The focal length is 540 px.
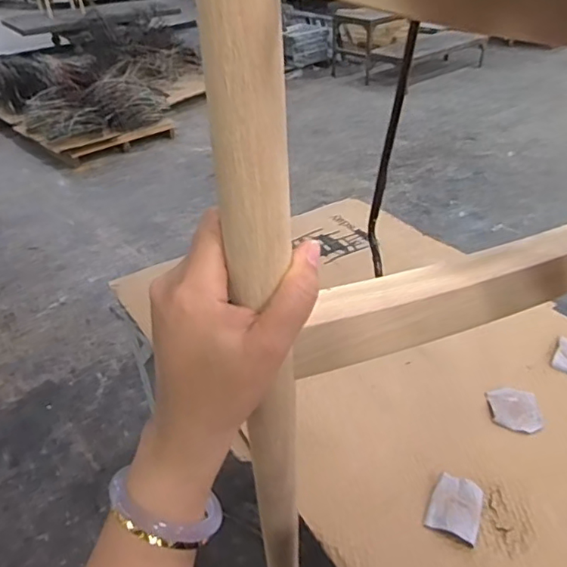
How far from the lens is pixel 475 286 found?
389 millimetres

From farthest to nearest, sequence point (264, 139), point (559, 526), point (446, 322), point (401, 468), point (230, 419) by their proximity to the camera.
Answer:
point (401, 468)
point (559, 526)
point (446, 322)
point (230, 419)
point (264, 139)

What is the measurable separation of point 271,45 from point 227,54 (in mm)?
18

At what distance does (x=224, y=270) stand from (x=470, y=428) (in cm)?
107.4

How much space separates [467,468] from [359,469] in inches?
8.70

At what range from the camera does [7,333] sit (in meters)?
2.572

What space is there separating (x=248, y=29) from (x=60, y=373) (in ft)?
7.772

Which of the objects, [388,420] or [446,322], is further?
[388,420]

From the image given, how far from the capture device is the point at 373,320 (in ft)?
1.178

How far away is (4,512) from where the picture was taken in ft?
5.821

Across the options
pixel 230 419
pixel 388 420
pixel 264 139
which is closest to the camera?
pixel 264 139

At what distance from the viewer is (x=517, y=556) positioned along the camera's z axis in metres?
0.960

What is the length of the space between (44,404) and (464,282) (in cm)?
216.6

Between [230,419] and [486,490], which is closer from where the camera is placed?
[230,419]

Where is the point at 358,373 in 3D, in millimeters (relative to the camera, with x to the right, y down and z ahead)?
(190, 228, 1372)

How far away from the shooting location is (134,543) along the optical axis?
0.996ft

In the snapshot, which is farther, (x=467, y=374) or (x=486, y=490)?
(x=467, y=374)

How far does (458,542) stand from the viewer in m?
0.979

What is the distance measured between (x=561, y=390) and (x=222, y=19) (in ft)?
4.295

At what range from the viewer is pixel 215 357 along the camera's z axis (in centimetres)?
28.7

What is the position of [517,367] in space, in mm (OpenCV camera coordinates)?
(588, 210, 1368)

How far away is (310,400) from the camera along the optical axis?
4.185 ft

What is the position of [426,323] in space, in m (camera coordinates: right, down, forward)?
(0.103, 0.029, 0.393)
